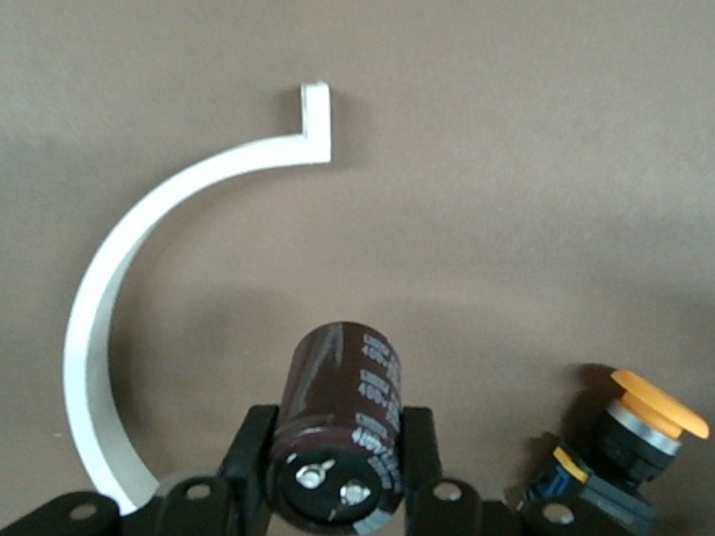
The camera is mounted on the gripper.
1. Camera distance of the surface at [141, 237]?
Maybe 21.2 centimeters.
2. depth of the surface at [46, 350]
It's 22.5 centimeters away.
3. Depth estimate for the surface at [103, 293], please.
Looks like 20.9 centimeters.
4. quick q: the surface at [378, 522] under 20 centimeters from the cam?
Yes
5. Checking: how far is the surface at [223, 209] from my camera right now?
Its depth is about 22.5 centimeters.
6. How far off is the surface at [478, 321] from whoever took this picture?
Roughly 24.1 centimeters.
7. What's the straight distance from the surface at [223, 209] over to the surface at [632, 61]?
Around 16.4 centimeters, point to point.
